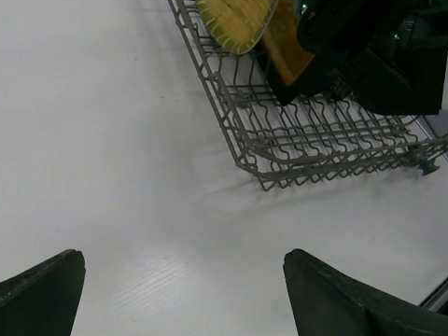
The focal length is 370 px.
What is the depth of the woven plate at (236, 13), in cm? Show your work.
Actual span ≈ 9.2 cm
Edge pixels: (203, 20), (270, 20)
Span in the image = 270 - 203 = 67 px
Depth = focal length * actual span / span in the image = 370 * 9.2 / 67 = 50.8 cm
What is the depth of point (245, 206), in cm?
47.8
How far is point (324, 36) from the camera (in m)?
0.286
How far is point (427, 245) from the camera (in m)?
0.556
